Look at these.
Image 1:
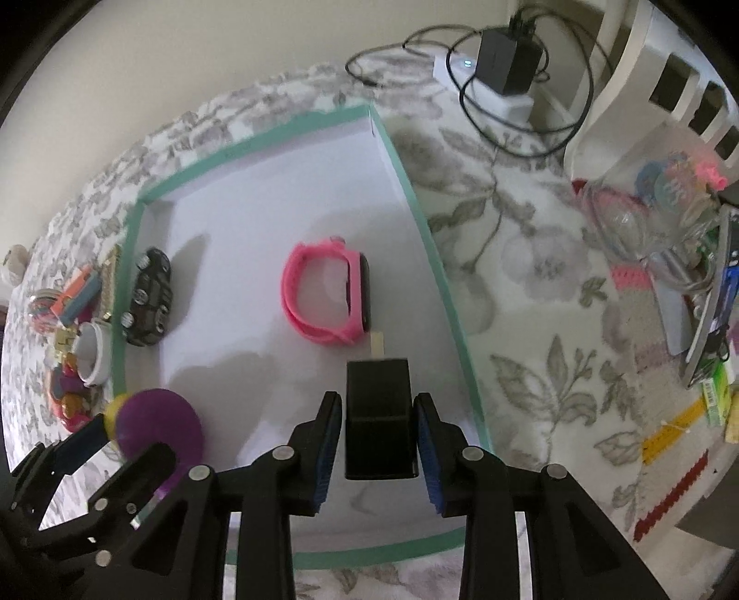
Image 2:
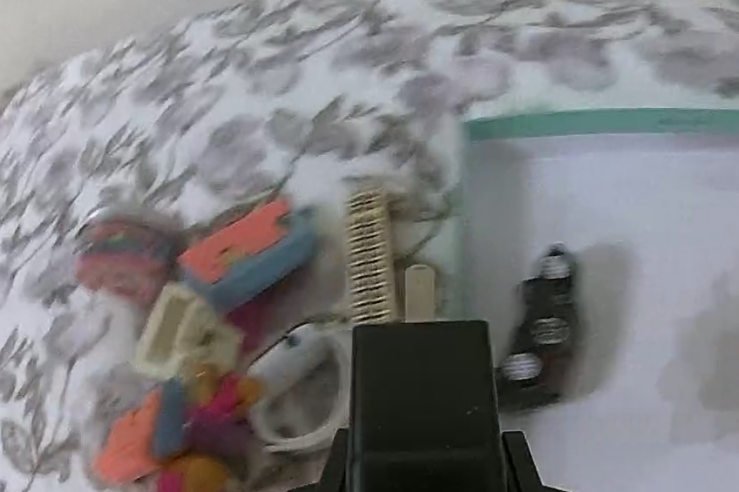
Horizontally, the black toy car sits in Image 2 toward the right.
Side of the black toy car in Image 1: left.
